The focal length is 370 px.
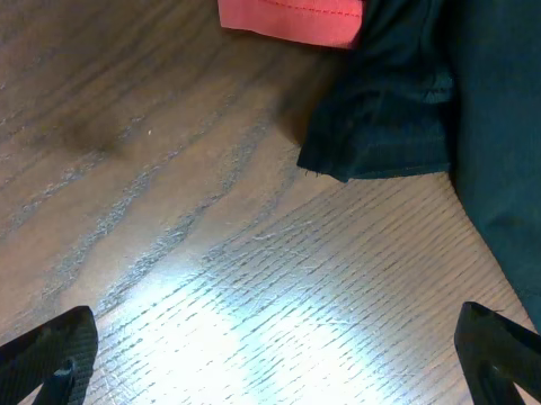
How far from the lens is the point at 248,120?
15.7cm

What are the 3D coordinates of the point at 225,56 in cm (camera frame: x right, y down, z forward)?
(-1.8, -6.0, 15.0)

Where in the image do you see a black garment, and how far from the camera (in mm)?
(530, 113), 152 mm

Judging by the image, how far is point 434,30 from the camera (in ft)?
0.459

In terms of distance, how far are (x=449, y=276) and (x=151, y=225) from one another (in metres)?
0.152

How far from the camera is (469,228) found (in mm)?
188

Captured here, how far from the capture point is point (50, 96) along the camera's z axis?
14.2cm

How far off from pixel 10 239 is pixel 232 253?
9.2cm

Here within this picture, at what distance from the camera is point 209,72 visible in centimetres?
15.0

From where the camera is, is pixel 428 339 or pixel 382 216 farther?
pixel 428 339

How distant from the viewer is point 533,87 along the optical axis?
0.482 feet

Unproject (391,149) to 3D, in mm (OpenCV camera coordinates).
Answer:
(53, -23, 159)

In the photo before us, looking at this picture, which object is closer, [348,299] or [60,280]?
[60,280]

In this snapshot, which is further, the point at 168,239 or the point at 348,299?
the point at 348,299

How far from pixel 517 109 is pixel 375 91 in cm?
6.3

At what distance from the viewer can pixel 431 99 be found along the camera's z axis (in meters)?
0.147

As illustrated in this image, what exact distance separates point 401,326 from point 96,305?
15.1 cm

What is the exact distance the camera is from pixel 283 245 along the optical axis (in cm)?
17.2
